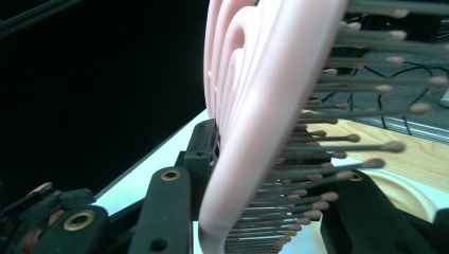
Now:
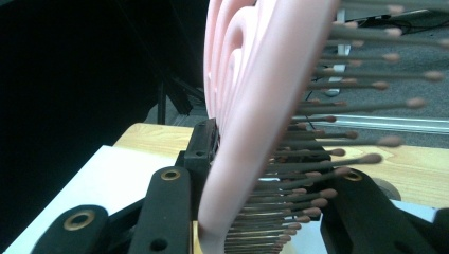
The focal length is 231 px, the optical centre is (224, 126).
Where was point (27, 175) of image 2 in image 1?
[131, 120]
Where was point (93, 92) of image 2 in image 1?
[190, 60]
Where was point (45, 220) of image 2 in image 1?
[158, 159]
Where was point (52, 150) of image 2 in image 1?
[151, 105]
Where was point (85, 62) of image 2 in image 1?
[189, 31]
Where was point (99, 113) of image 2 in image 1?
[191, 80]
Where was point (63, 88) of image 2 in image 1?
[168, 52]
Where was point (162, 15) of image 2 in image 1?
out of view
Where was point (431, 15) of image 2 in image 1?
out of view
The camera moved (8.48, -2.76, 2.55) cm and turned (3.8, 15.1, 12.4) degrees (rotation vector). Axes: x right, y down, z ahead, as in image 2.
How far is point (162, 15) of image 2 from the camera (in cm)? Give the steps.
Same point in image 1: out of view, so can't triangulate
Depth by eye ≈ 118.2 cm
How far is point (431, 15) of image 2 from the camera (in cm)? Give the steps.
Same point in image 1: out of view, so can't triangulate
Depth by eye ≈ 147.5 cm
